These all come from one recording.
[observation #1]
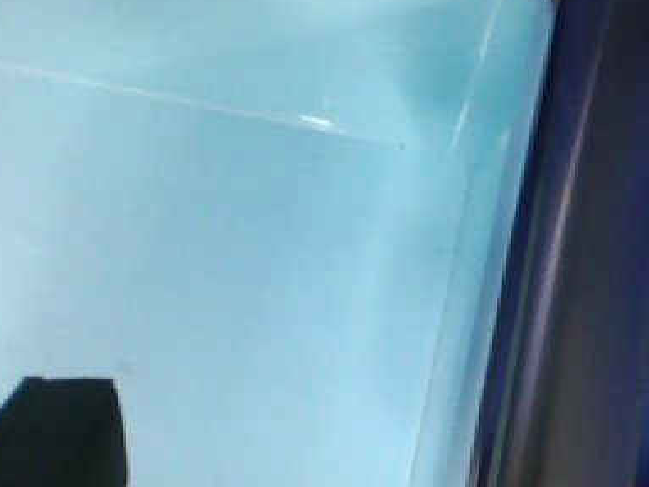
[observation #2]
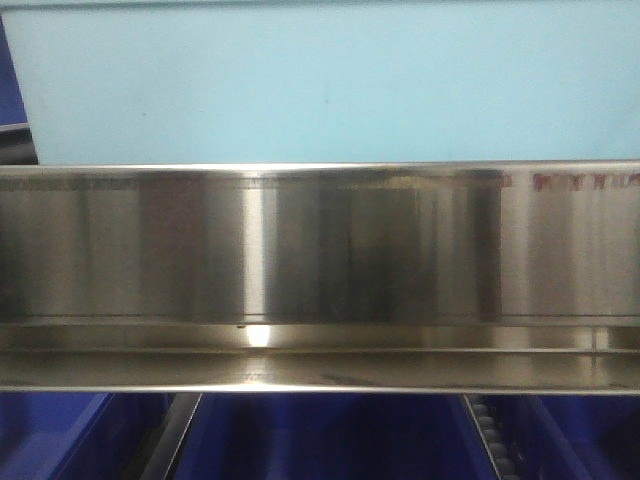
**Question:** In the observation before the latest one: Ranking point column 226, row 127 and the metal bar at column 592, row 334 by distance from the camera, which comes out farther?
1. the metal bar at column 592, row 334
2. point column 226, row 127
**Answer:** 2.

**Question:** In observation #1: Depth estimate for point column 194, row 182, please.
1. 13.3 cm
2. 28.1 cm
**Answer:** 2.

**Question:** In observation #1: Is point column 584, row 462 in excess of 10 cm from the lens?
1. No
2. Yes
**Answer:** 2.

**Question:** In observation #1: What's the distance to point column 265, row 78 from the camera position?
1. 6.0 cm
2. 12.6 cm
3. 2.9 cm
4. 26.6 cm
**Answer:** 4.

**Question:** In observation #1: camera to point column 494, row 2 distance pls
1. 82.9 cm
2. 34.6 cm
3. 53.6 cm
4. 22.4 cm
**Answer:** 4.

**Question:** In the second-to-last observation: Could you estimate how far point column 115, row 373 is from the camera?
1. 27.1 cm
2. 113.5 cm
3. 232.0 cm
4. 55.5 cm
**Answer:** 1.

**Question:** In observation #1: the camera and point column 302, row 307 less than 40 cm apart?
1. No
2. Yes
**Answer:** 2.

